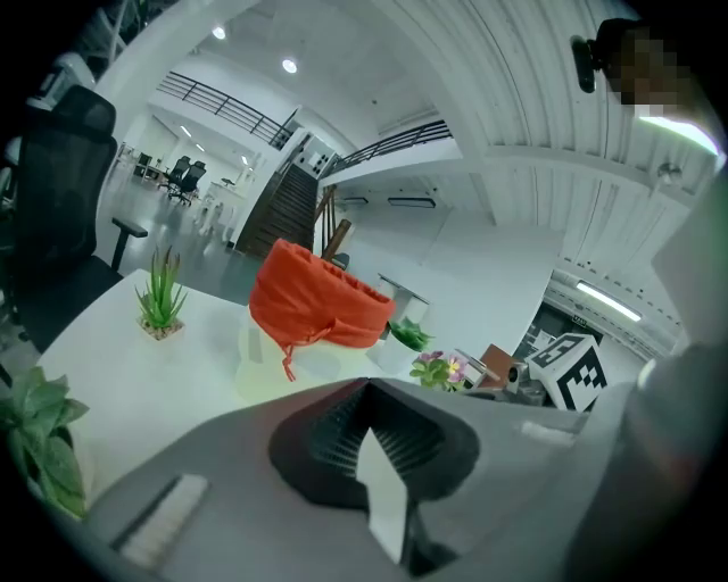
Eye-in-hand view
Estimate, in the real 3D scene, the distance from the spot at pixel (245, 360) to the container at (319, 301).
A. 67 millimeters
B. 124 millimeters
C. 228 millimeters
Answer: B. 124 millimeters
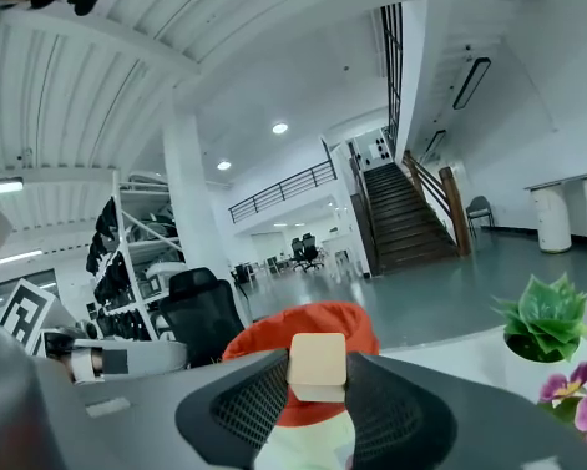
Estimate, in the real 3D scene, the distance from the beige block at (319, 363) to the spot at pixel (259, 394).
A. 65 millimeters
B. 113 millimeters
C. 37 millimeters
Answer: C. 37 millimeters
